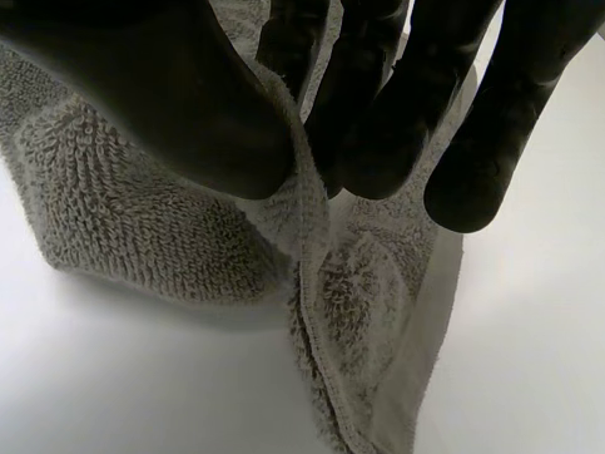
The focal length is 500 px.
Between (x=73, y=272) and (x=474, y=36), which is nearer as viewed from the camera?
(x=474, y=36)

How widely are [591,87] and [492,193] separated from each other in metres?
0.495

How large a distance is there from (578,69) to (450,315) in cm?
39.6

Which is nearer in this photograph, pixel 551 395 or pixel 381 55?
pixel 381 55

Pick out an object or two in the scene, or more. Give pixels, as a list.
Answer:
- towel (338, 292)

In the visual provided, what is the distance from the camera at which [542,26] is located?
0.329 feet

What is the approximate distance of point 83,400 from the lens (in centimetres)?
16.8

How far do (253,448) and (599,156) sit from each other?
0.397 metres

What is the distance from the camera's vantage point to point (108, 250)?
17.4cm

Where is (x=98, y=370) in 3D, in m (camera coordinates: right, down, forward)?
(-0.073, 0.051, 0.175)

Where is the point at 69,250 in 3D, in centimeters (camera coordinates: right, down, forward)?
(-8.2, 0.8, 17.4)

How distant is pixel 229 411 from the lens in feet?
0.602

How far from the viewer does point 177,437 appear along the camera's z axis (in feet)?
0.568

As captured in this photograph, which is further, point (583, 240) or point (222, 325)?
point (583, 240)

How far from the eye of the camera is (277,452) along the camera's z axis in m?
0.183

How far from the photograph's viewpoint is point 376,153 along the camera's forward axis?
107 millimetres

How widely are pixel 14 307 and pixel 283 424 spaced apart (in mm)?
107

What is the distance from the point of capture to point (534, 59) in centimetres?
10.5
